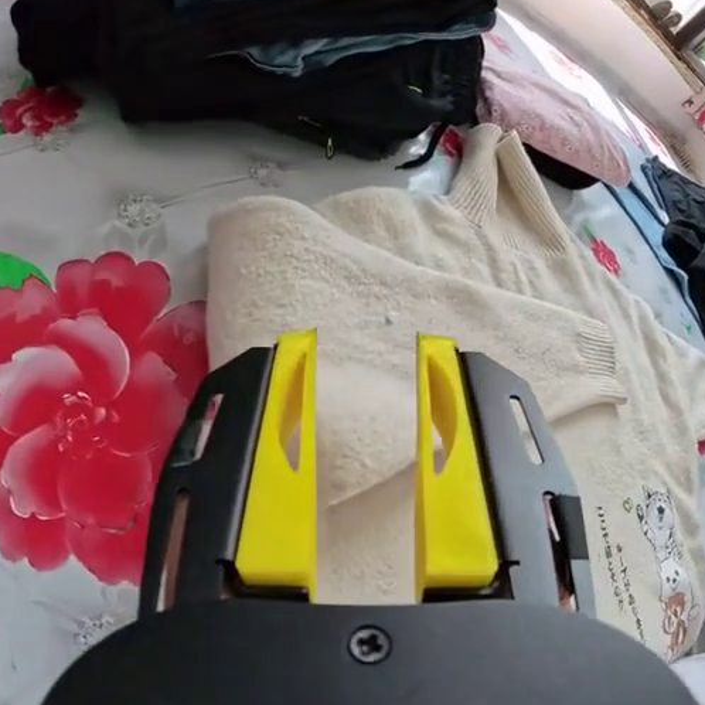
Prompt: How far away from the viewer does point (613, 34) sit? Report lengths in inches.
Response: 48.0 in

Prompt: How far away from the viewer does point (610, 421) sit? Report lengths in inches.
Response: 15.3 in

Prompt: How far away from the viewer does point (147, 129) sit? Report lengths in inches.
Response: 11.3 in

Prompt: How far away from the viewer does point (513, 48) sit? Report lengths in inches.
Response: 34.9 in

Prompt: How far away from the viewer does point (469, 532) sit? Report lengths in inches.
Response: 2.7 in

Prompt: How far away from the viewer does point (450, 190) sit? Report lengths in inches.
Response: 15.7 in

